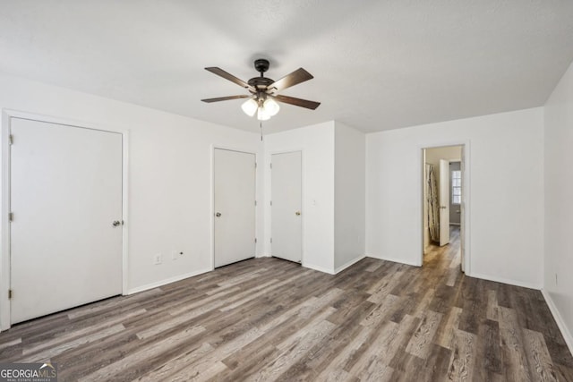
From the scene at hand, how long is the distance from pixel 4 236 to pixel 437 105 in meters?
5.01

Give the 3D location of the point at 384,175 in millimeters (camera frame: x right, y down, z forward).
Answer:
(1861, -289, 4508)

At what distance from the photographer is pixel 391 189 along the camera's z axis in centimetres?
443

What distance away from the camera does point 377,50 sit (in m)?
1.86

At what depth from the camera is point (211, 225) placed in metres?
3.91

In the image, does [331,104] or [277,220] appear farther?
[277,220]

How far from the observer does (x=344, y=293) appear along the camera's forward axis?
3.07 metres

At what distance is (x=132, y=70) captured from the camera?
2188 millimetres

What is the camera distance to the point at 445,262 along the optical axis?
4.28 meters

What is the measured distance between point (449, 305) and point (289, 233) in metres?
2.53

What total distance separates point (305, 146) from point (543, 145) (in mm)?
3223

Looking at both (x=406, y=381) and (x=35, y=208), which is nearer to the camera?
(x=406, y=381)

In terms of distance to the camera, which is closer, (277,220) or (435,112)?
(435,112)

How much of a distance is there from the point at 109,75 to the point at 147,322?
97.7 inches

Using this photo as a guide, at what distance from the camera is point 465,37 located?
5.48 ft

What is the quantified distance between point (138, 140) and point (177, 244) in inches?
61.3

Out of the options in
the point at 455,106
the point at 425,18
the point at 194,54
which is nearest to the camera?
the point at 425,18

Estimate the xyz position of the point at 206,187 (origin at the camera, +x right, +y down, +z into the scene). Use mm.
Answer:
(-1303, -58, 3863)

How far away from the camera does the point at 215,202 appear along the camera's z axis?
13.1 ft

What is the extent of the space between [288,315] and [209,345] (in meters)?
0.85

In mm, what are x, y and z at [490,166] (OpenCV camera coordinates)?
(3002, -356, 3500)

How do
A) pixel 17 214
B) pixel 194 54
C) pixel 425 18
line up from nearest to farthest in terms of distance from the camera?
pixel 425 18 < pixel 194 54 < pixel 17 214

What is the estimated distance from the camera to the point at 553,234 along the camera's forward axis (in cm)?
265
